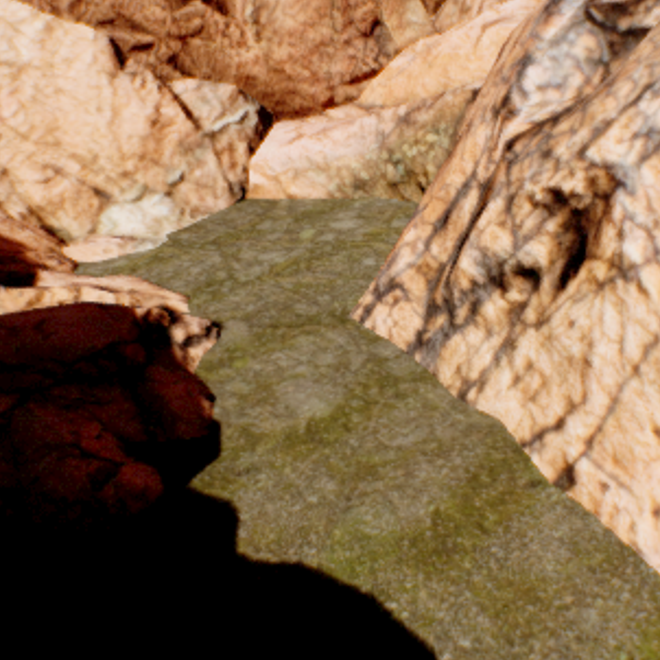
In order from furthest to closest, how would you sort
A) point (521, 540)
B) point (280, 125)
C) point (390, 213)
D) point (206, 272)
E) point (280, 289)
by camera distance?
point (280, 125) > point (390, 213) > point (206, 272) > point (280, 289) > point (521, 540)

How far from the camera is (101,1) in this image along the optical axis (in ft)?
71.5

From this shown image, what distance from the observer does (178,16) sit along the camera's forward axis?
22.3 meters

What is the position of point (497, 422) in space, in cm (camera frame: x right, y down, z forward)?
(278, 151, 1151)

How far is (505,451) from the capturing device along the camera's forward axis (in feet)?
35.6

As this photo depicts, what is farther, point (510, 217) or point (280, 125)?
point (280, 125)

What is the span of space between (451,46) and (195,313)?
1388cm

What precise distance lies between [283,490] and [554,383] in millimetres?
4321

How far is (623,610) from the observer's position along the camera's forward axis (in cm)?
815

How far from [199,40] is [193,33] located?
0.28m

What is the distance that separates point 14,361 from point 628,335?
32.8 ft

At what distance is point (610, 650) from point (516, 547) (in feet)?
5.48

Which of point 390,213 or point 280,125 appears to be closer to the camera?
point 390,213

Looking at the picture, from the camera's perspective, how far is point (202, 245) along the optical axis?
1965cm

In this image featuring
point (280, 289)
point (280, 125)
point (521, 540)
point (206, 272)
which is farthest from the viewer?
point (280, 125)

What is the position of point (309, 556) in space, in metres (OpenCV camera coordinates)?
(-0.25, 2.94, 9.33)

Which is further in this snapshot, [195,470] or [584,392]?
[195,470]

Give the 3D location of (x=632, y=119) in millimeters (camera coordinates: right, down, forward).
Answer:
(4149, -2898, 9236)

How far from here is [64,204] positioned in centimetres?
2067

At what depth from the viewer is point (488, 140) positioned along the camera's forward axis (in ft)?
40.7

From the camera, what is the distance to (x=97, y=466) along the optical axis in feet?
34.0

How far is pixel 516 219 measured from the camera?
10.8m

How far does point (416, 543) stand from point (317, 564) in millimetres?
1322
